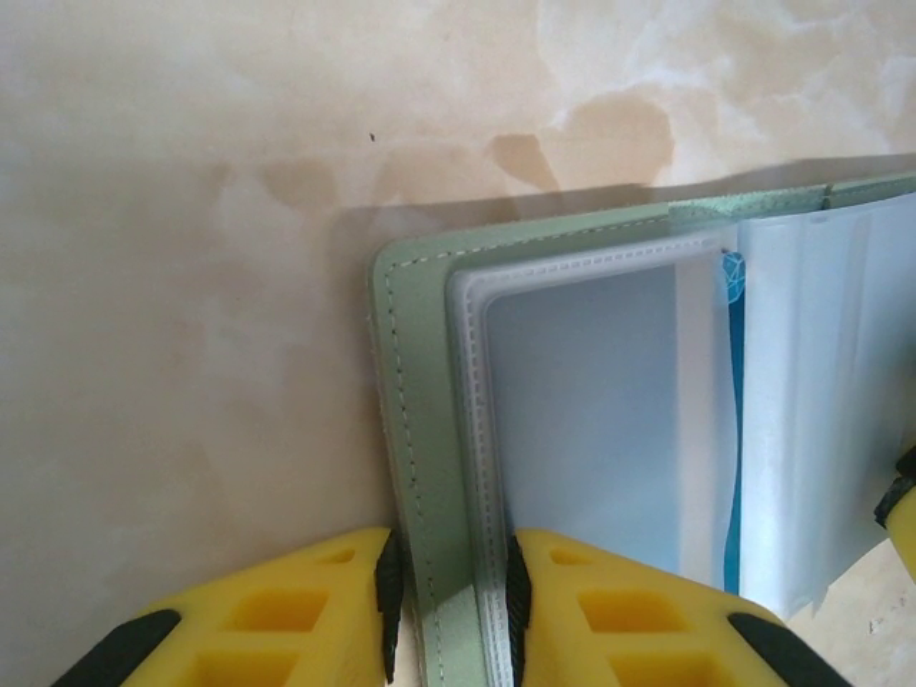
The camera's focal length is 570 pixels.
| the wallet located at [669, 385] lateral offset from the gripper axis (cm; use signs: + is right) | +4.0 |
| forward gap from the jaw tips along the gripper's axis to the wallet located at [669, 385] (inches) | 0.9 |
